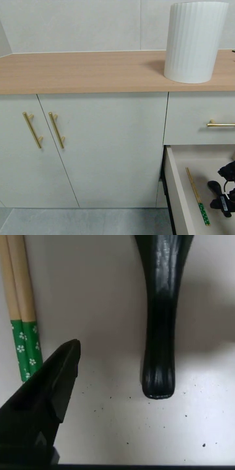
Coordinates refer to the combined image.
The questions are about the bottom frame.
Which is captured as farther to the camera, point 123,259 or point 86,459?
point 86,459

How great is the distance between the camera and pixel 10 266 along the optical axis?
136 millimetres

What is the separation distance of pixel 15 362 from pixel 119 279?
0.300 ft

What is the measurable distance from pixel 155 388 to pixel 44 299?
9.3 centimetres

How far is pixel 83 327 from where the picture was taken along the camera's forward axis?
5.75 inches

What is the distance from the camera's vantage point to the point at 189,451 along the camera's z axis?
170 millimetres

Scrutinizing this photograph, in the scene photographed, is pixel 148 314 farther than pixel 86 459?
No

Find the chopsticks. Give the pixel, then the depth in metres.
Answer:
[16, 307], 0.142 metres

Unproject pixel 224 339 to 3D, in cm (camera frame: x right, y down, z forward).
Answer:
(7.4, -0.9, 13.8)

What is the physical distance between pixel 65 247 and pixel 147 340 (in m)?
0.074

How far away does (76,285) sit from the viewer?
13.8cm

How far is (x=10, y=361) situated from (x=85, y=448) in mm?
88

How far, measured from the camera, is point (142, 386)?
0.150 meters

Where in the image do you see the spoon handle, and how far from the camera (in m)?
[158,312], 0.126 m

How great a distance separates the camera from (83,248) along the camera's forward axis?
131mm

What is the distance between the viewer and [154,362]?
0.454 ft

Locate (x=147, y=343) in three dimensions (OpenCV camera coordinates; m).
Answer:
(0.020, -0.006, 0.137)

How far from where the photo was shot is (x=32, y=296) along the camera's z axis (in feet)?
0.465
